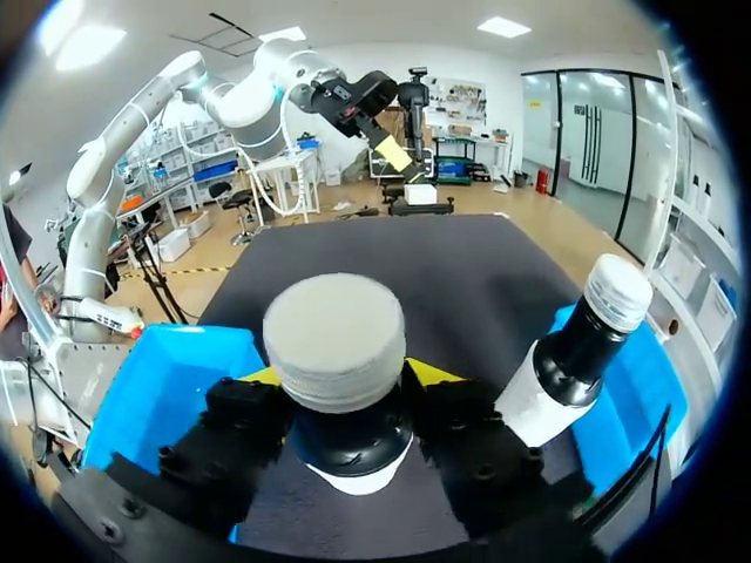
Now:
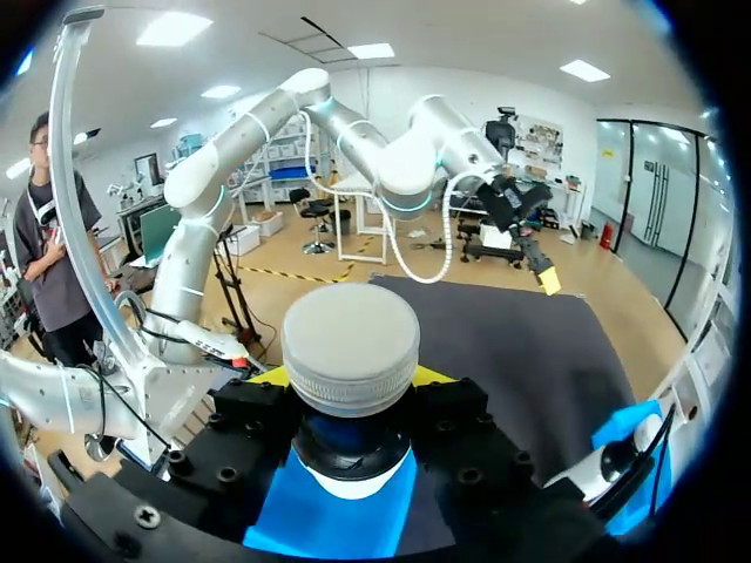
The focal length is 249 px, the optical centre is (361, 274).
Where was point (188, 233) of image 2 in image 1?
[87, 221]
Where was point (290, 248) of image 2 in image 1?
[219, 243]
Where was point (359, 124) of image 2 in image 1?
[222, 87]
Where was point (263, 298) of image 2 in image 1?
[194, 295]
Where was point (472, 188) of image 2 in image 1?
[305, 100]
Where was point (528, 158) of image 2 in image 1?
[451, 118]
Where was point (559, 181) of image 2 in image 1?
[485, 136]
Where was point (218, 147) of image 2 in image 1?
[106, 137]
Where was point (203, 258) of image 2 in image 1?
[101, 241]
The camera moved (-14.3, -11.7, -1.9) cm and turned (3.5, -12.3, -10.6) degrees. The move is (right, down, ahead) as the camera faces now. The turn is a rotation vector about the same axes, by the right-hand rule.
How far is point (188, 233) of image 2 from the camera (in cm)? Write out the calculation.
In image 1: (87, 221)
Lens distortion: too large to triangulate
Estimated depth ≈ 42.6 cm
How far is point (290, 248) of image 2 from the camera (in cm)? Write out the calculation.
In image 1: (219, 243)
Lens distortion: too large to triangulate
Estimated depth ≈ 261.1 cm
